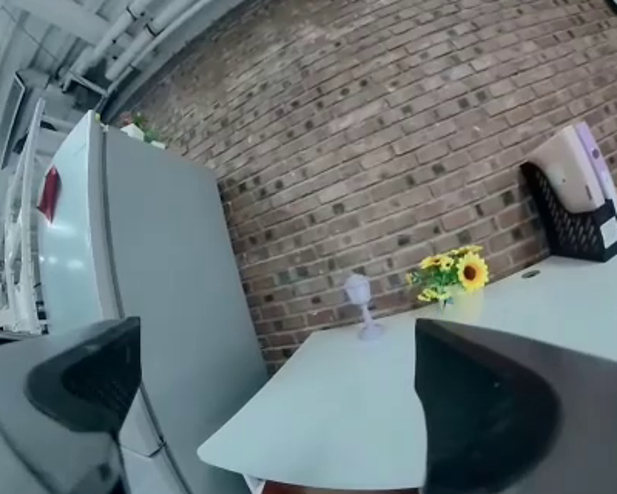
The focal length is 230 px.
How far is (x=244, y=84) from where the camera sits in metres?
0.97

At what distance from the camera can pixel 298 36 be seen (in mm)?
869

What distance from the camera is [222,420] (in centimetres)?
59.2

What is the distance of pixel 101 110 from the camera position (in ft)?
4.22

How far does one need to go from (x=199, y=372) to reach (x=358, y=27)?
145.3cm

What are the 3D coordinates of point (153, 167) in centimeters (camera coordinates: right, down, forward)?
(-48.2, -24.1, 59.9)

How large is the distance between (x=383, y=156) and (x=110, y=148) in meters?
0.88

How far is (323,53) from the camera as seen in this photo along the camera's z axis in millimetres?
838

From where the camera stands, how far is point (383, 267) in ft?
2.68

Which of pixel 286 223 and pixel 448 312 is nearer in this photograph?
pixel 448 312

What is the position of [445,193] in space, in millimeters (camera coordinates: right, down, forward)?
(469, -167, 744)

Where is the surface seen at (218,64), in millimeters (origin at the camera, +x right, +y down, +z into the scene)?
(-491, -1045, 1020)

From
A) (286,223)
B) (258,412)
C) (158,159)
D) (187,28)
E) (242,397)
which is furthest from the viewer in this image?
(187,28)

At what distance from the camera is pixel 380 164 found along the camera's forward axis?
803mm

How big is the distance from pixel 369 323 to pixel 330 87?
0.90 metres

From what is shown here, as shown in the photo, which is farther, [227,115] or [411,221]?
[227,115]

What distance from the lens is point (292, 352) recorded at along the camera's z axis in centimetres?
93.1

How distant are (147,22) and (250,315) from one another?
1.88m

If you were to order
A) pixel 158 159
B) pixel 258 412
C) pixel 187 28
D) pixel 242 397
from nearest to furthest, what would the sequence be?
pixel 258 412 → pixel 158 159 → pixel 242 397 → pixel 187 28

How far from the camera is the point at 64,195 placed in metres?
0.41

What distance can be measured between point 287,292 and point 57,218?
2.711 ft

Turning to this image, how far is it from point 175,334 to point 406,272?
73.5cm

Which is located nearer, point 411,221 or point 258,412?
point 258,412
